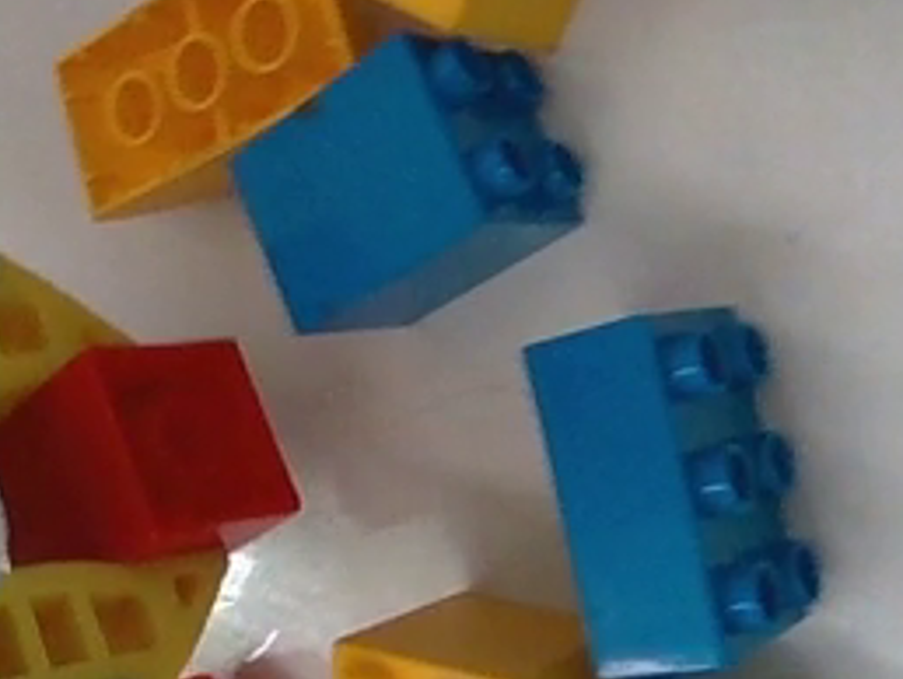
Input: Before the grasp: does the blue lego seen at 411,176 fit within a 3.6 cm grip aperture? Answer yes or no.
Output: No.
